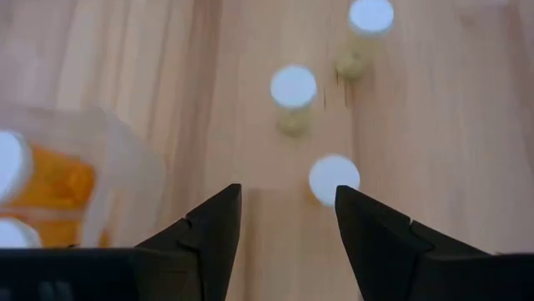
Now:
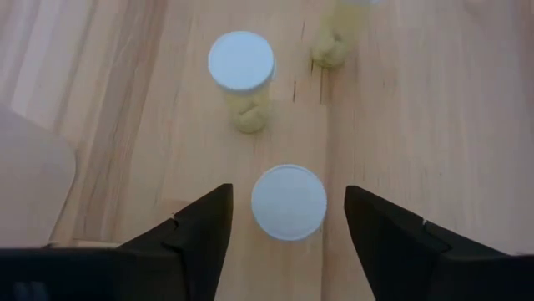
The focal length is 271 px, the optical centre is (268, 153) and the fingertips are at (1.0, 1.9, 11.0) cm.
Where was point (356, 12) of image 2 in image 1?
[371, 40]
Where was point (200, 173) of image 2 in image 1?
[257, 170]
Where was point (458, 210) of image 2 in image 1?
[460, 196]
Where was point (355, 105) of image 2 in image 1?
[374, 107]
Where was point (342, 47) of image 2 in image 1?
[360, 63]
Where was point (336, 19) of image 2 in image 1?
[355, 43]
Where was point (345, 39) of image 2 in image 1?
[363, 57]
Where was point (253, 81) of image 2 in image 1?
[303, 101]
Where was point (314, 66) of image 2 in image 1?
[339, 78]
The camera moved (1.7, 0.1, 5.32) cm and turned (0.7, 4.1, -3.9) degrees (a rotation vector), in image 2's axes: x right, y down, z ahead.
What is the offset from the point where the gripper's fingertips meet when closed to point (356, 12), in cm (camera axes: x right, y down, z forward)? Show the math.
In image 1: (371, 40)
Lens distortion: small
Without the rotation = (371, 40) rotated by (-0.7, -4.1, 3.9) degrees = (356, 53)
Shift in y = 53 - 12 = 41 px
Pixels from centre = 53 - 153 = -100 px
Depth = (focal length * move down - pixels from centre * move ahead) / shift = (271 * 0.1 - (-100) * 5.32) / 41 = (27.1 - (-532)) / 41 = 559.1 / 41 = 13.6 cm
Right of the camera = (x - centre x) * depth / focal length = (356 - 268) * 13.6 / 271 = 4.4 cm
Down from the camera = (y - centre y) * depth / focal length = (12 - 153) * 13.6 / 271 = -7.1 cm
Offset = (right, down, depth) - fingertips = (4.4, -7.1, 13.6) - (1.0, 1.9, 11.0) = (3.4, -9.0, 2.6) cm
Between the fingers? no
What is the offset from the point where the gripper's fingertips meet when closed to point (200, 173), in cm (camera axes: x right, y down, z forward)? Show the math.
In image 1: (257, 170)
Lens distortion: small
Without the rotation = (257, 170) rotated by (-0.7, -4.1, 3.9) degrees = (236, 172)
Shift in x = 236 - 200 = 36 px
Pixels from centre = 236 - 268 = -32 px
Depth = (focal length * move right - pixels from centre * move ahead) / shift = (271 * 1.7 - (-32) * 5.32) / 36 = (460.7 - (-170.24)) / 36 = 630.94 / 36 = 17.5 cm
Right of the camera = (x - centre x) * depth / focal length = (200 - 268) * 17.5 / 271 = -4.4 cm
Down from the camera = (y - centre y) * depth / focal length = (173 - 153) * 17.5 / 271 = 1.3 cm
Offset = (right, down, depth) - fingertips = (-4.4, 1.3, 17.5) - (1.0, 1.9, 11.0) = (-5.4, -0.6, 6.5) cm
Between the fingers? no
